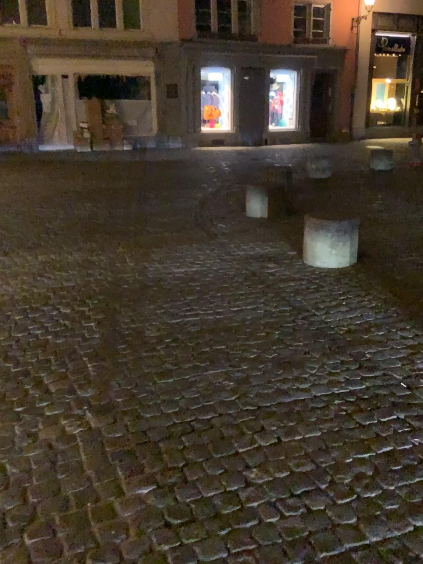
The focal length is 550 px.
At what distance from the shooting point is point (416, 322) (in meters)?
3.58

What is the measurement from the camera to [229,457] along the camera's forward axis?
2236 mm

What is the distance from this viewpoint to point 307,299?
4034 millimetres

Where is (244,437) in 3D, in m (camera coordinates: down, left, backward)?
(0.67, -0.14, -2.38)

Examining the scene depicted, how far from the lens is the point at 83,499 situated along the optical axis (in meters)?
2.01

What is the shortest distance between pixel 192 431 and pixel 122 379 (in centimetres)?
61

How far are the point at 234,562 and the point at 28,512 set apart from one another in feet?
2.47

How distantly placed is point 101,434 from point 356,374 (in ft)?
4.48

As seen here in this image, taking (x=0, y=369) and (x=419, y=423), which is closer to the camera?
(x=419, y=423)

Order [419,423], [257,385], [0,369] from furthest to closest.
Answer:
[0,369], [257,385], [419,423]

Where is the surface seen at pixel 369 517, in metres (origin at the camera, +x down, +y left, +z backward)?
(0.82, -0.55, -1.90)

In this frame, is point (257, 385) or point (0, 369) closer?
point (257, 385)

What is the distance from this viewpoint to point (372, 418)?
252 cm

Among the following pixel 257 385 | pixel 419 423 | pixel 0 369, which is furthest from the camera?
pixel 0 369

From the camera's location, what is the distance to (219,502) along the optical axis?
1985 mm

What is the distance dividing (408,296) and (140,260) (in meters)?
2.31

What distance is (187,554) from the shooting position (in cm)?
176

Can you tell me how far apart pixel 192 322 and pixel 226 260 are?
1.48m

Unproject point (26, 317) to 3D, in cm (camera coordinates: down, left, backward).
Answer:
(24, 124, -373)

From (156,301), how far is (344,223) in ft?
6.40

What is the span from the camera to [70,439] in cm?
237

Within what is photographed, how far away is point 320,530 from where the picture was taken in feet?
6.07
